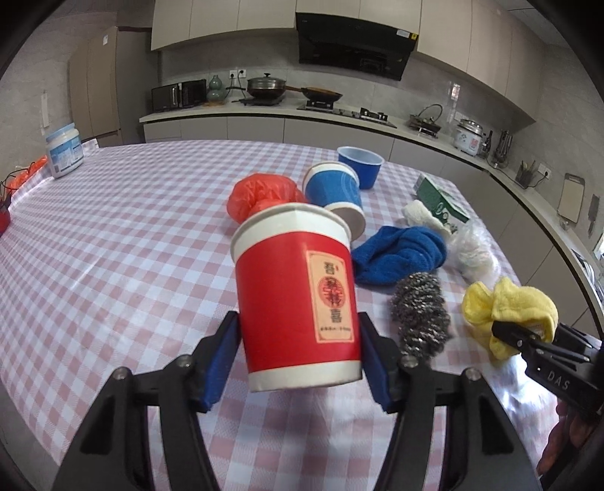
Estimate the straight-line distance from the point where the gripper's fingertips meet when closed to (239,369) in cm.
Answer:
5.7

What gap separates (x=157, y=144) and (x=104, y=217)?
37.2 centimetres

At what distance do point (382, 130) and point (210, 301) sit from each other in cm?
157.7

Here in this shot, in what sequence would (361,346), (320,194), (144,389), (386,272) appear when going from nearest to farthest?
1. (144,389)
2. (361,346)
3. (386,272)
4. (320,194)

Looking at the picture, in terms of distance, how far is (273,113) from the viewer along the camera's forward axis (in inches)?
52.96

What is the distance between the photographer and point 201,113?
4.496 feet

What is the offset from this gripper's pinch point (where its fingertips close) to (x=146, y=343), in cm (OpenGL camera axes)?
(-11.5, -3.1, -1.3)

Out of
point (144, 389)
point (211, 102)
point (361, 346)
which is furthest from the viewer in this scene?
point (211, 102)

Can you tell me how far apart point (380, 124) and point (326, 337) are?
5.437 ft

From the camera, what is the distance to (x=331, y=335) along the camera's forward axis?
85 millimetres

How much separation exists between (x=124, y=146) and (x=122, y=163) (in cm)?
22.2

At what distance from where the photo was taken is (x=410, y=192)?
14.63 inches

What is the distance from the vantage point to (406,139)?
1.313 metres

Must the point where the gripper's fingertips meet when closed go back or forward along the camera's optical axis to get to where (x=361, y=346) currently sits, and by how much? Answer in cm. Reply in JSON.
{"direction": "back", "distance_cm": 3.6}

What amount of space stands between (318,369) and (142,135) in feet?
7.636

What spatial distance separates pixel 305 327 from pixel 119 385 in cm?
7.4

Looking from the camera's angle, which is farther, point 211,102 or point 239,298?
point 211,102

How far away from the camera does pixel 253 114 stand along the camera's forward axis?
136.7cm

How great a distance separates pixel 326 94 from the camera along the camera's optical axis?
4.497ft

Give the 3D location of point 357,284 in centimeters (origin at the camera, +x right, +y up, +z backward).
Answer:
(5.7, -2.4, -20.6)

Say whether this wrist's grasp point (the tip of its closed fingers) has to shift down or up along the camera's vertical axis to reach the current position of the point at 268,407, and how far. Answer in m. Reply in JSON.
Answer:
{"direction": "down", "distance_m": 0.060}

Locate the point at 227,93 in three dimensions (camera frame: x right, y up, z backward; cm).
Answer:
(-59.9, 146.1, -160.7)

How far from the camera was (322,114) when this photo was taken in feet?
4.312

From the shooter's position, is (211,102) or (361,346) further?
(211,102)

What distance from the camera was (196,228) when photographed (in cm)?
24.7

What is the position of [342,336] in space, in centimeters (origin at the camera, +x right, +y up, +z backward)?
(1.9, -3.1, -8.7)
